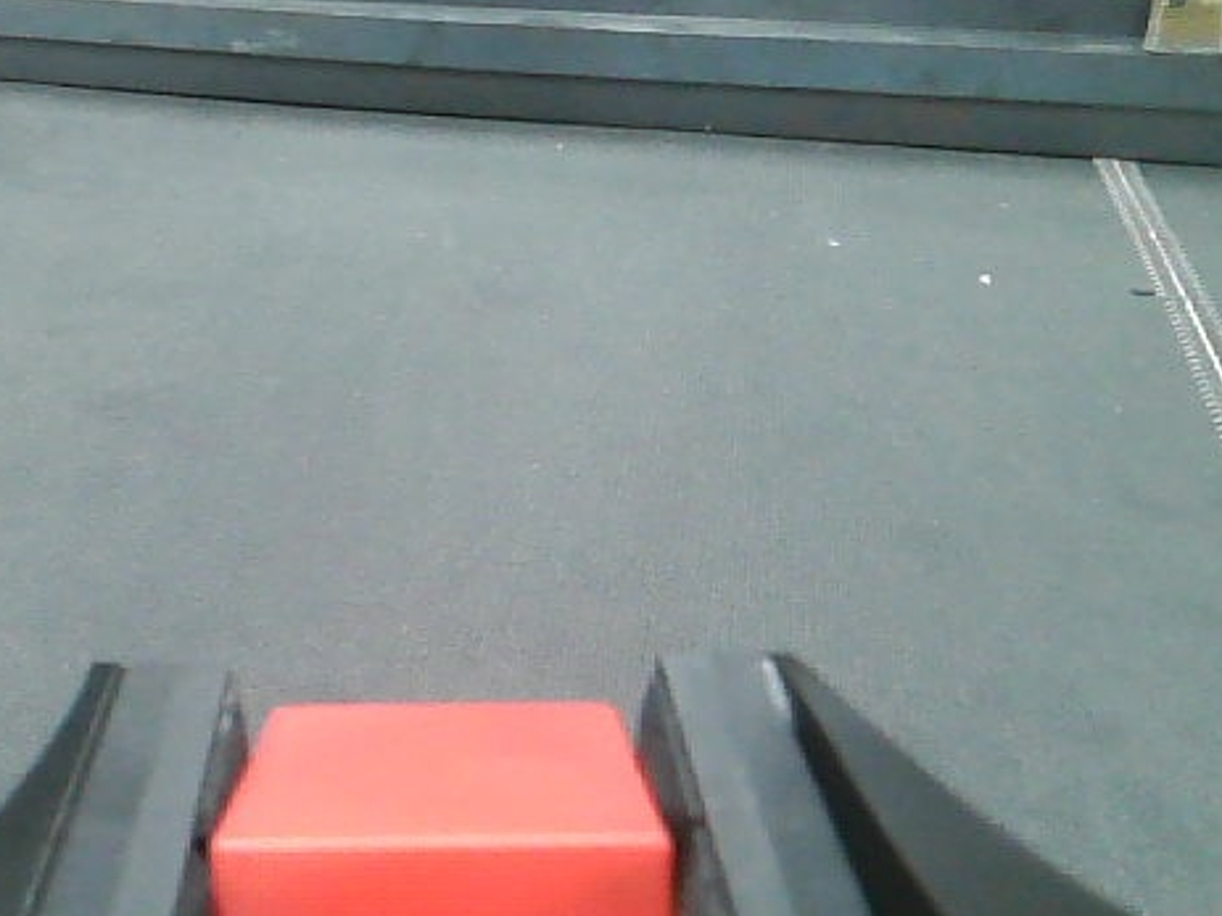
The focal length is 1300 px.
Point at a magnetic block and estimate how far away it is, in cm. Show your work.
Pixel: (442, 877)
Opposite edges: (215, 886), (669, 886)
Size in pixels = 669 - 215 = 454 px
Physical size ~ 3.3 cm
Distance = focal length * physical size / size in pixels = 1300 * 3.3 / 454 = 9.4 cm
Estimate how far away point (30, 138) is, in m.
1.019
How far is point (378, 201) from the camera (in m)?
0.913
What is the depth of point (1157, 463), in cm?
63.1
